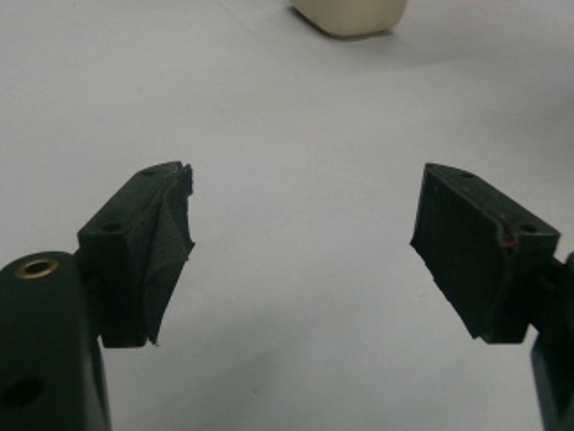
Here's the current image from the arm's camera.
The camera is separated from the spot at 551,270 by 7.6 centimeters.
The camera is separated from the spot at 521,263 by 7.5 centimeters.
The camera is separated from the spot at 521,153 by 24.1 centimeters.
The camera is separated from the spot at 311,347 by 13.8 centimeters.
The camera is separated from the spot at 506,103 by 28.2 centimeters.
The camera is separated from the spot at 235,230 by 16.8 centimeters.
The spot at 521,263 and the spot at 330,259 sit about 9.4 centimeters from each other.
